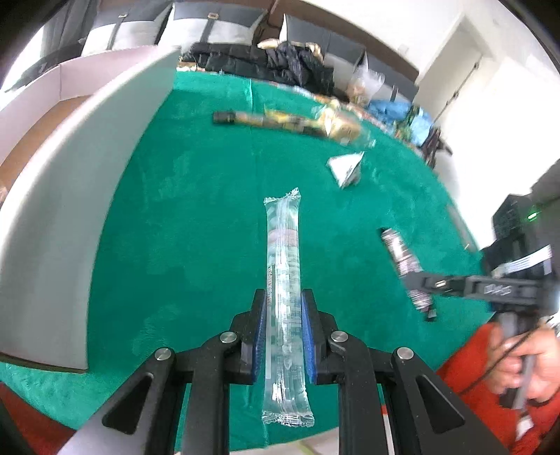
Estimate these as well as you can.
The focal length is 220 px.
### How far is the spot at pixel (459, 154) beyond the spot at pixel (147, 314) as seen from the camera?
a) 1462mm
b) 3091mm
a)

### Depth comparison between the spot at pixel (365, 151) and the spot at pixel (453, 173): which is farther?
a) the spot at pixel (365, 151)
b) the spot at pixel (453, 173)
b)

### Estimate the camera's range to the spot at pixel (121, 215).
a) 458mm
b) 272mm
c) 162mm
c)

